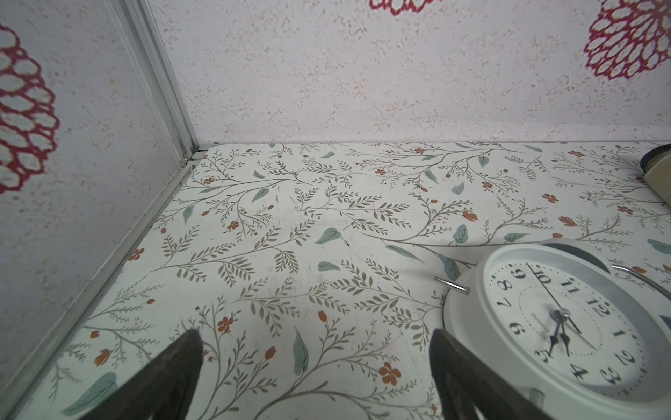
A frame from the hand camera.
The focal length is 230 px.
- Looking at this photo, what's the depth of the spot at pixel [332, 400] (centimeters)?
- I'd say 16.5 centimeters.
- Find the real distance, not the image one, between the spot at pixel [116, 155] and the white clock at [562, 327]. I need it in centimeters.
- It's about 49.1 centimeters.
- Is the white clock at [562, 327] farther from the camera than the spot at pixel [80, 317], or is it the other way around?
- I think the spot at pixel [80, 317].
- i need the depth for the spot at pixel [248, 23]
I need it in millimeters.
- 352 millimeters or so.
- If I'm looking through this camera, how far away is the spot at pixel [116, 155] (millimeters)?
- Its depth is about 327 millimeters.
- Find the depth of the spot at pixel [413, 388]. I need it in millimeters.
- It's about 167 millimeters away.
